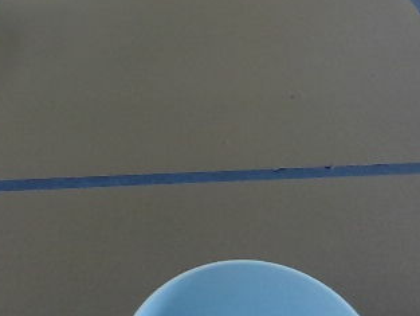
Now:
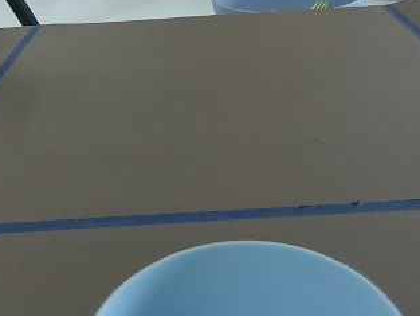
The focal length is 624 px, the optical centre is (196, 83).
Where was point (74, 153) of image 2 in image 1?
[65, 105]
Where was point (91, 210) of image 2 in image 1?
[86, 168]
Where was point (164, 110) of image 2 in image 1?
[149, 58]
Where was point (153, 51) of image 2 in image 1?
out of view
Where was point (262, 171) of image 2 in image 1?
[244, 130]
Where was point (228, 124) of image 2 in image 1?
[211, 76]
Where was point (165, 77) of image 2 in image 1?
[148, 18]
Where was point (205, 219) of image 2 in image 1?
[193, 181]
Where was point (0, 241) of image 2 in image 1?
[3, 199]
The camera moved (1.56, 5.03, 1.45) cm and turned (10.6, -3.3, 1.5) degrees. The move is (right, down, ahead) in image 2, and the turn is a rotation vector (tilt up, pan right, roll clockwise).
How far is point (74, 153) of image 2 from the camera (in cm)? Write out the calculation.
Same point in image 1: (65, 105)
Lens distortion: small
Without the rotation = (65, 105) rotated by (-10.6, 3.3, -1.5) degrees = (102, 225)
Disparity in y = 225 - 153 = 72 px
Pixels from centre = 225 - 83 = 142 px
Depth = (focal length * move down - pixels from centre * move ahead) / disparity = (624 * 5.03 - 142 * 1.45) / 72 = (3138.72 - 205.9) / 72 = 2932.82 / 72 = 40.7 cm
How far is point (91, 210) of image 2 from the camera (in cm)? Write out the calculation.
Same point in image 1: (86, 168)
Lens distortion: small
Without the rotation = (86, 168) rotated by (-10.6, 3.3, -1.5) degrees = (123, 291)
Disparity in y = 291 - 210 = 81 px
Pixels from centre = 291 - 83 = 208 px
Depth = (focal length * move down - pixels from centre * move ahead) / disparity = (624 * 5.03 - 208 * 1.45) / 81 = (3138.72 - 301.6) / 81 = 2837.12 / 81 = 35.0 cm
